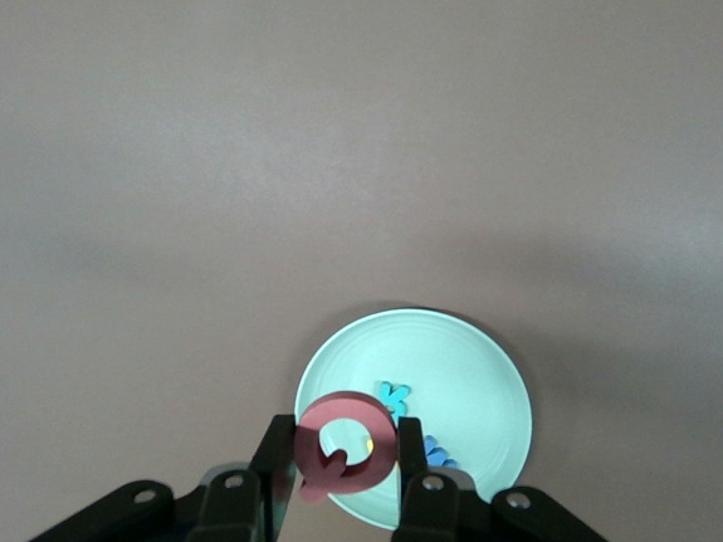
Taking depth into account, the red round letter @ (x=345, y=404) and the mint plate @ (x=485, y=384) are 291 mm apart.
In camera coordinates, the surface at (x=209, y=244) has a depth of 439 mm.
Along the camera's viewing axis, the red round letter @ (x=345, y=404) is 151 mm out.
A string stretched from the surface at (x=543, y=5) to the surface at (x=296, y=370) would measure 366 mm.
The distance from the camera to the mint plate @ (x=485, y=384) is 414 mm.
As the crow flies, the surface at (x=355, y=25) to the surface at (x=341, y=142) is 94 mm.
